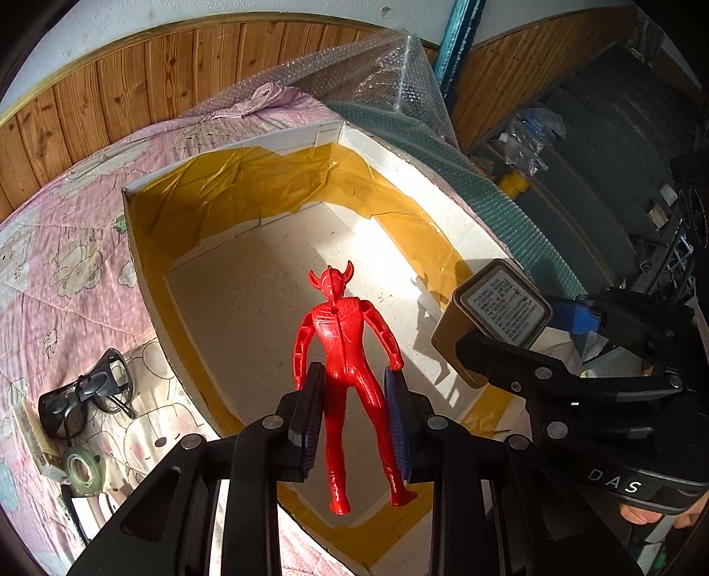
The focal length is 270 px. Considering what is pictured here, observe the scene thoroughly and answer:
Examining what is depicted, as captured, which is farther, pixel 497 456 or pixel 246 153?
pixel 246 153

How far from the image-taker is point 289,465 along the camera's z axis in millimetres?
64

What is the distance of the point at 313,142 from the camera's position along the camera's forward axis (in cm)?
23.8

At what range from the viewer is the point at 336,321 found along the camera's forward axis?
0.12 m

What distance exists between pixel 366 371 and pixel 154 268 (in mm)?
185

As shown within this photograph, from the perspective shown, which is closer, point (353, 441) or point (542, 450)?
point (542, 450)

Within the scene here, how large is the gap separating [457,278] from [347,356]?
163 millimetres

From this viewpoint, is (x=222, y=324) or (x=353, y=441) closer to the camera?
(x=353, y=441)

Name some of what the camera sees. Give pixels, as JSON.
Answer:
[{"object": "tape roll", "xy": [82, 470]}, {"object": "pink bedspread", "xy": [67, 266]}]

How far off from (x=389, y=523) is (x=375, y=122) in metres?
0.67

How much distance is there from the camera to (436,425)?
0.251ft

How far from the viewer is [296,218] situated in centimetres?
31.2

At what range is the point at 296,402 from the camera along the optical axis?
0.300 feet

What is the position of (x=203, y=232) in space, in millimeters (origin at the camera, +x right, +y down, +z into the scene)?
(-149, -67, 234)

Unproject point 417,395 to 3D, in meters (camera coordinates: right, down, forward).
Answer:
(0.023, 0.035, 0.096)

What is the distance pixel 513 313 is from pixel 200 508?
0.483 feet

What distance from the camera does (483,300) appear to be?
0.407 feet

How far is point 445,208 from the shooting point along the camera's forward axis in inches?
8.30
